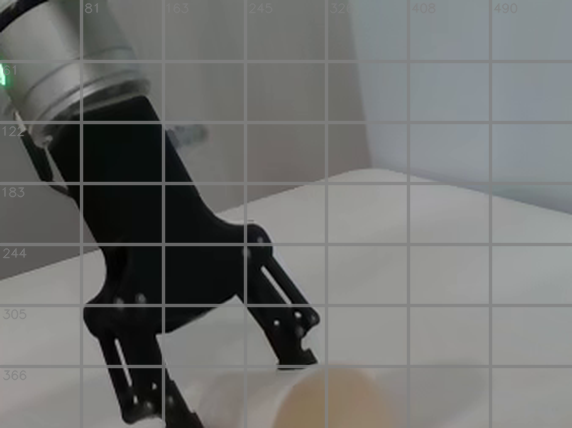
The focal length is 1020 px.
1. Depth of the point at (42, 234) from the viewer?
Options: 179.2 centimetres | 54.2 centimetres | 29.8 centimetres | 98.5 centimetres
179.2 centimetres
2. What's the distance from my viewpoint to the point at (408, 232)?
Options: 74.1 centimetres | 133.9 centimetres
74.1 centimetres
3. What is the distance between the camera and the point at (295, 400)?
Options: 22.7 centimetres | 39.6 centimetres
39.6 centimetres
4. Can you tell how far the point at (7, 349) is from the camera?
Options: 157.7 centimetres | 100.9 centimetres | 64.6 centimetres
64.6 centimetres
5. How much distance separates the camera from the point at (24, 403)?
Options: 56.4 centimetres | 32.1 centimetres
56.4 centimetres
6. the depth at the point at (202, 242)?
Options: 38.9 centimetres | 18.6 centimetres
38.9 centimetres
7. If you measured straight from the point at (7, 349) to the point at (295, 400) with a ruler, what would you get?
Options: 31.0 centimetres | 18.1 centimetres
31.0 centimetres
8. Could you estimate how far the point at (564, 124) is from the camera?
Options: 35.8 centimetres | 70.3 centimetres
70.3 centimetres
